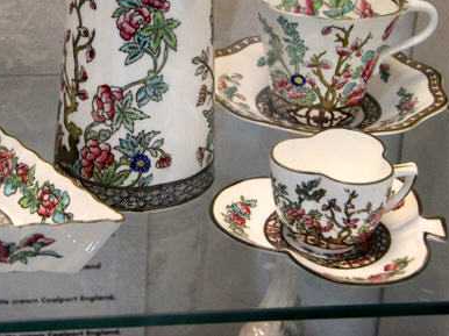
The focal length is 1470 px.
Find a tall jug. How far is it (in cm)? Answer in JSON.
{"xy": [139, 50], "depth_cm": 76.5}
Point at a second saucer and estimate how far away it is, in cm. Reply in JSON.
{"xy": [376, 111], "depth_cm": 89.7}
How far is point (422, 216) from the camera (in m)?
0.802
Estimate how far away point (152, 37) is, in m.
0.763
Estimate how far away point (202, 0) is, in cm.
77.6
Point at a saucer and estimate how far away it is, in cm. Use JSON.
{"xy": [355, 269], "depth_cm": 76.3}
